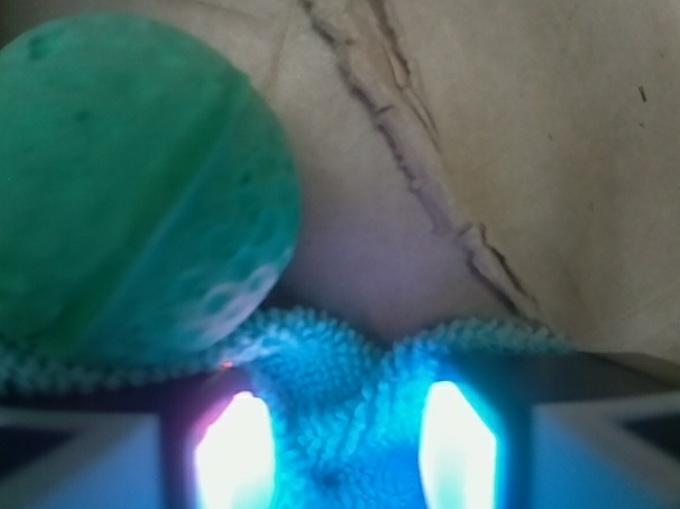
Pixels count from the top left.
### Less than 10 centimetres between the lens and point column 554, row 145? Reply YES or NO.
YES

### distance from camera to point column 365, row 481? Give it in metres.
0.073 metres

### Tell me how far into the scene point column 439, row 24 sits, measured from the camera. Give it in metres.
0.071 metres

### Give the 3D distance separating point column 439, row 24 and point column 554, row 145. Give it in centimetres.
3.5 centimetres

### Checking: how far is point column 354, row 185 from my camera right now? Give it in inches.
3.1 inches

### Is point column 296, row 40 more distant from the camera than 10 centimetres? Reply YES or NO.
NO

